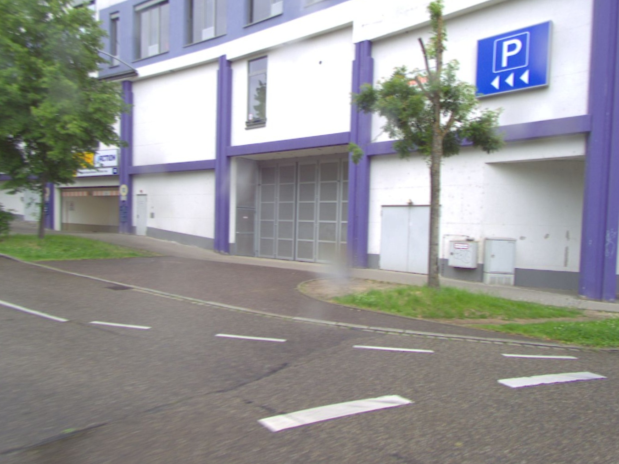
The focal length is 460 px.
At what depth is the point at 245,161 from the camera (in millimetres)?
21195

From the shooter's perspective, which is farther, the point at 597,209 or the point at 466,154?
the point at 466,154

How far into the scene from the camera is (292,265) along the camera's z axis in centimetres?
1542

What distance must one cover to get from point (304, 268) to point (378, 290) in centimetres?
428

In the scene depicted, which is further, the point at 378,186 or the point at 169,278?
the point at 378,186

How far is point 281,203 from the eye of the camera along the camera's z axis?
21215 millimetres

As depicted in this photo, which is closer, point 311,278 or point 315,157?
point 311,278

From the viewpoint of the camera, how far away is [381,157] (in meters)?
16.0

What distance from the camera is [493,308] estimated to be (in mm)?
9342

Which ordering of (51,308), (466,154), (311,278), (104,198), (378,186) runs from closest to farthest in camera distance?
(51,308), (311,278), (466,154), (378,186), (104,198)

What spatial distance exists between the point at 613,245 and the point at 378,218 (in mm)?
6717

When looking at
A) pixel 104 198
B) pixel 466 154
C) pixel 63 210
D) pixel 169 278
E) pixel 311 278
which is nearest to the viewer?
pixel 169 278

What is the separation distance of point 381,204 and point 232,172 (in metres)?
7.64

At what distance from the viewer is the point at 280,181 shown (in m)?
21.2

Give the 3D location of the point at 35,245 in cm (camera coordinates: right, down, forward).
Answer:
(-961, 47, 1528)

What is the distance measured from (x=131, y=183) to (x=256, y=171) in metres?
7.36

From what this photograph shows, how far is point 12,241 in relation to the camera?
15.7 metres

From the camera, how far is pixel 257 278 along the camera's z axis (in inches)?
464

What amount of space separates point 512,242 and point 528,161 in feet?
7.62

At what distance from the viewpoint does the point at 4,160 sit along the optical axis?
1592cm

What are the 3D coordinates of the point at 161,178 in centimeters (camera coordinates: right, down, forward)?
(-757, -265, 2288)

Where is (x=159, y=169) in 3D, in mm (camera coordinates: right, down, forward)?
(-7545, -3031, 22452)

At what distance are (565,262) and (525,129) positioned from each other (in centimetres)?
402
